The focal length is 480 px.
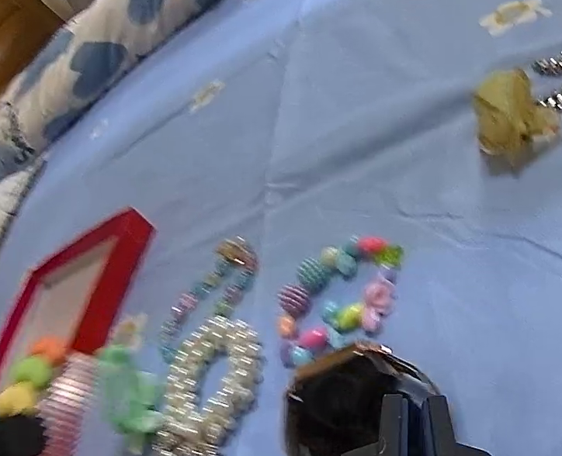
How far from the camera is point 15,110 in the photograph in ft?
3.264

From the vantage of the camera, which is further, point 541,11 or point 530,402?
point 541,11

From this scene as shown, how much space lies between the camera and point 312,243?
0.240 meters

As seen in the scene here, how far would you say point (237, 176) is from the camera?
0.336 meters

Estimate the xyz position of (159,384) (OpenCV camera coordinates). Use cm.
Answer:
(-6.8, 8.0, 24.3)

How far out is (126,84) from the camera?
0.868 m

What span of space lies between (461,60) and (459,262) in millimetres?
155

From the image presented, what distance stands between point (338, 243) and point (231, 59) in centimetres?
38.2

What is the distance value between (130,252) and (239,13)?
1.578 ft

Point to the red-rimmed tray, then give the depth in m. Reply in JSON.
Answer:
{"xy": [81, 250], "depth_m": 0.427}

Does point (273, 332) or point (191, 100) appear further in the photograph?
point (191, 100)

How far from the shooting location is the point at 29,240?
0.657 m

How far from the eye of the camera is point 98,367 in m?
0.205

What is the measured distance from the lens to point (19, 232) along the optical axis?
29.38 inches

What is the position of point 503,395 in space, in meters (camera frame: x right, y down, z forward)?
(0.067, 0.051, 0.128)

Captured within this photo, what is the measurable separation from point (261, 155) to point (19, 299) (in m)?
0.321

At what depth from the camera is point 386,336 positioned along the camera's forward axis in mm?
173

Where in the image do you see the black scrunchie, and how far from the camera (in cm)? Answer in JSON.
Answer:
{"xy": [333, 412], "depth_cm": 14.4}

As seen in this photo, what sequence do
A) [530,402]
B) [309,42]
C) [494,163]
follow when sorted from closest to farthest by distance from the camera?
[530,402] → [494,163] → [309,42]
